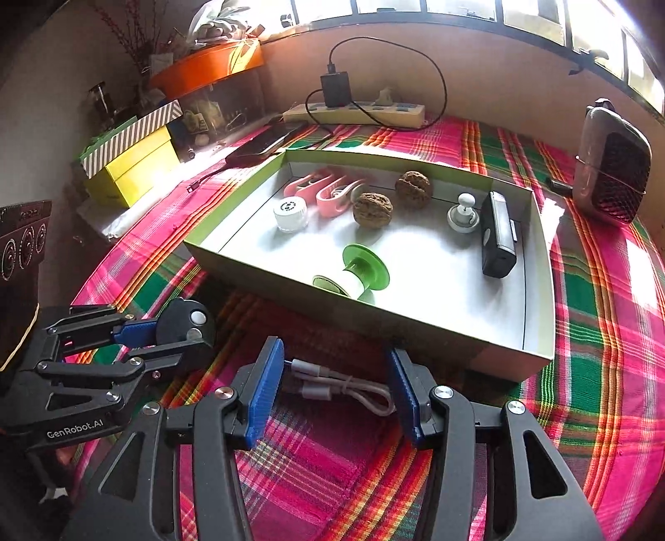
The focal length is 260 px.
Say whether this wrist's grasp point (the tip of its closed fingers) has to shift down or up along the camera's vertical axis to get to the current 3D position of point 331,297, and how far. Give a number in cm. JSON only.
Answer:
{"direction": "up", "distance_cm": 2.8}

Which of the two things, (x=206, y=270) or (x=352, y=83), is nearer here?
(x=206, y=270)

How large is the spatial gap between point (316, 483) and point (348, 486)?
0.050 ft

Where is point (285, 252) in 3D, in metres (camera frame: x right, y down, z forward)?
(-0.035, -0.020, 0.192)

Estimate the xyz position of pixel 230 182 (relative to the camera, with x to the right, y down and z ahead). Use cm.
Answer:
(-12.8, -12.4, 29.3)

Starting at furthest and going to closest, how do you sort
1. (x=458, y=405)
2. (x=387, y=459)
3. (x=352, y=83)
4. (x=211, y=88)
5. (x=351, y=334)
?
1. (x=352, y=83)
2. (x=211, y=88)
3. (x=351, y=334)
4. (x=387, y=459)
5. (x=458, y=405)

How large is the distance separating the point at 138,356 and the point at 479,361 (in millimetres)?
175

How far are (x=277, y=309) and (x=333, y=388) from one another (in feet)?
0.213

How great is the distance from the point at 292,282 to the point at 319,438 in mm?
81

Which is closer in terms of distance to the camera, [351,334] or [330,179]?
[351,334]

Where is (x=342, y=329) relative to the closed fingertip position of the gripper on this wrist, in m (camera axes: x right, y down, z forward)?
(0.006, -0.007, 0.016)

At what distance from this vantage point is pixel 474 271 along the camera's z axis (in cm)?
15.5

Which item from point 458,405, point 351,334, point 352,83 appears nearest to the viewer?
point 458,405

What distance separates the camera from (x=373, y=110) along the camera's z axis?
344 millimetres

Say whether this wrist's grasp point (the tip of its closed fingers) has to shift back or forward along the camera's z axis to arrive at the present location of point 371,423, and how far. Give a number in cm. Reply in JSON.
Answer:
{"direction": "back", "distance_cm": 1.8}

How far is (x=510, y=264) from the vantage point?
0.134 m

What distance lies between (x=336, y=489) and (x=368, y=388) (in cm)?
5.6

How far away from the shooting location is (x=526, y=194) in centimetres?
15.4

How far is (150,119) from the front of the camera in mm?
304

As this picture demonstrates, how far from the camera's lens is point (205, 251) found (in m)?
0.157

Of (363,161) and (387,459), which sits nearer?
(387,459)

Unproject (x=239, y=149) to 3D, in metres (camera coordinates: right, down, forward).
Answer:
(-0.140, -0.198, 0.338)

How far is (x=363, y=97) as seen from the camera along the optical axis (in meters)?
0.432

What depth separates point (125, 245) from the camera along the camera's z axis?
0.851ft

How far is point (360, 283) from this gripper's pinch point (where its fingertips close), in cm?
3.8

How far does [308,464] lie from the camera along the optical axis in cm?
10.2

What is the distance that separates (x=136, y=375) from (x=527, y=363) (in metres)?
0.188
